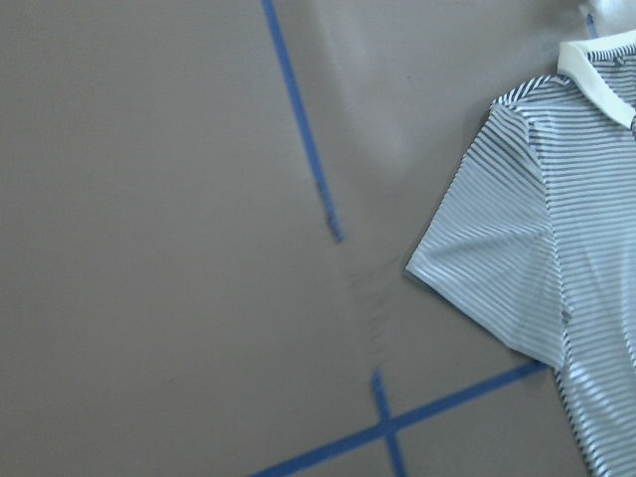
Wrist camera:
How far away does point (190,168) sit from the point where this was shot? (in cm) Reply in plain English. The distance from the camera to point (190,168) is 34.1 centimetres.
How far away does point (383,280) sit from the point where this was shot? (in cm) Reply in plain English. The distance from the camera to point (383,280) is 36.7 centimetres.
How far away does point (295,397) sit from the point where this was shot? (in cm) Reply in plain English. The distance from the camera to point (295,397) is 32.2 centimetres.
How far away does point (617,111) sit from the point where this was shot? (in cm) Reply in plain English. The distance from the camera to point (617,111) is 48.1 centimetres.
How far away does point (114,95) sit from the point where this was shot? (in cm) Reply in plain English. The distance from the camera to point (114,95) is 33.9 centimetres.
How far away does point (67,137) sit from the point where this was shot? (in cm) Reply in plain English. The distance from the camera to point (67,137) is 32.0 centimetres.
